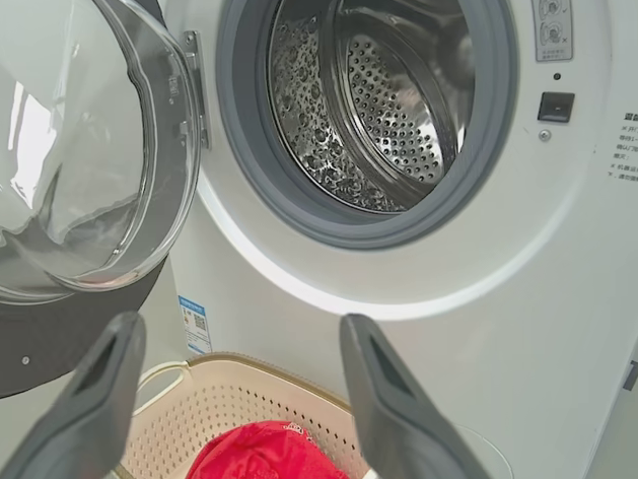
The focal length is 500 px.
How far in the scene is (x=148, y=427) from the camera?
0.550 metres

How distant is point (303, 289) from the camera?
0.601m

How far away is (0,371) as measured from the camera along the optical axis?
1.147 feet

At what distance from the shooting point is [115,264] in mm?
386

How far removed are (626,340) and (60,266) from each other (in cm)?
43.0

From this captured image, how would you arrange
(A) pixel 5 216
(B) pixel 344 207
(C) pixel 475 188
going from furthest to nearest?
(B) pixel 344 207
(C) pixel 475 188
(A) pixel 5 216

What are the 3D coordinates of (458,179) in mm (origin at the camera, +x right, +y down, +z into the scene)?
(114, -49, 453)

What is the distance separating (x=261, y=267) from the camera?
0.621m

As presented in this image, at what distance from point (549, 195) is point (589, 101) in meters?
0.071

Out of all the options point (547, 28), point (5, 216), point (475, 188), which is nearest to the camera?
point (5, 216)

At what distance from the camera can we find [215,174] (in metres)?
0.620

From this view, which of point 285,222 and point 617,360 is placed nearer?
point 617,360

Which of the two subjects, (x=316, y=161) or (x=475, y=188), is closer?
(x=475, y=188)

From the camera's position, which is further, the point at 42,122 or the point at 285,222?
the point at 285,222

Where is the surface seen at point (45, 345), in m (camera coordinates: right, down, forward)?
(-0.235, 0.091, 0.391)

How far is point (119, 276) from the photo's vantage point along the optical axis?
0.387 metres

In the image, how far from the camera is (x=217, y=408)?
63.2 centimetres

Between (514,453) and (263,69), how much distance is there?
18.59 inches

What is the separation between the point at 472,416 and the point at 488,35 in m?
0.347

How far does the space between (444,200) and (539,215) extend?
7.4 cm

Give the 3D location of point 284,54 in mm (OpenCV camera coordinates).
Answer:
(-40, -199, 560)

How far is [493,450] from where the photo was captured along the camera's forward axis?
1.699 ft

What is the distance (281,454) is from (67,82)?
417 mm
